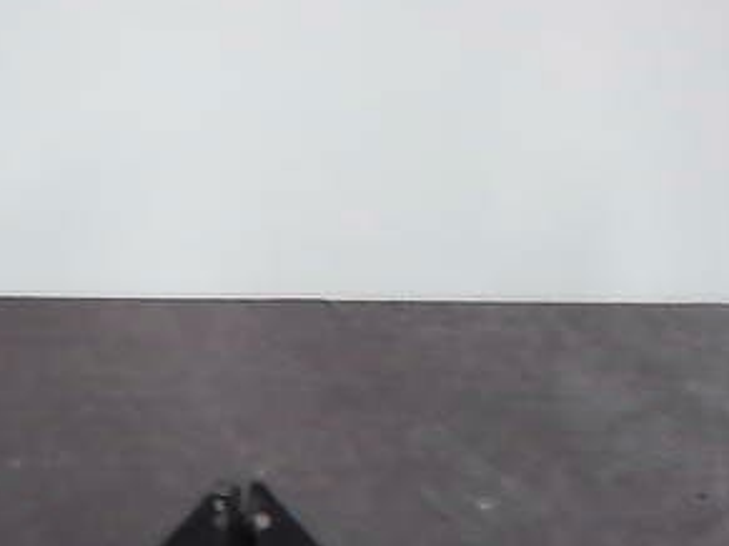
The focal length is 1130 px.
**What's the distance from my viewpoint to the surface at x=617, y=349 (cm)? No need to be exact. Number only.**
107

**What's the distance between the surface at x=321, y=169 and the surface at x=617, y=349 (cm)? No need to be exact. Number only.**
34

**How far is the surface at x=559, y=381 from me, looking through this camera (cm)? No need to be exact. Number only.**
98

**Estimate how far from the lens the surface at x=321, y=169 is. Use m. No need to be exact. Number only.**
0.92

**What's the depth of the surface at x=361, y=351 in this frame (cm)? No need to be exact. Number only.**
92

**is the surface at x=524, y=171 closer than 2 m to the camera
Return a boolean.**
True

